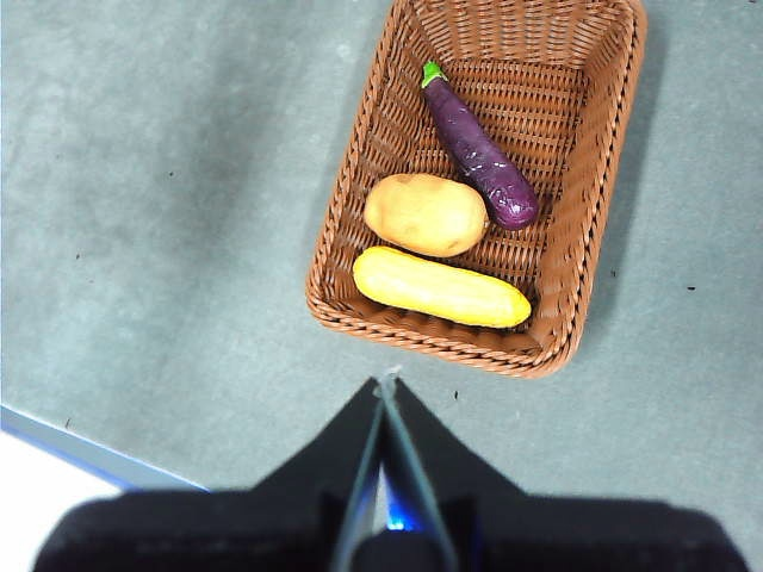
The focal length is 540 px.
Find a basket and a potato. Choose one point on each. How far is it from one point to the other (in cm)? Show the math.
Basket: at (347, 227), depth: about 40.2 cm
Potato: at (426, 215), depth: about 37.5 cm
Gap across the image: about 5.7 cm
Depth gap = 40.2 - 37.5 = 2.7 cm
Total distance = sqrt(gap across the image^2 + depth gap^2) = sqrt(5.7^2 + 2.7^2) = 6.3 cm
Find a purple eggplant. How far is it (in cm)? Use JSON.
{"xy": [479, 148], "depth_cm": 39.6}
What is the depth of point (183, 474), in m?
0.444
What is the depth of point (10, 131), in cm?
58.4
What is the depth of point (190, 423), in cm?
45.3
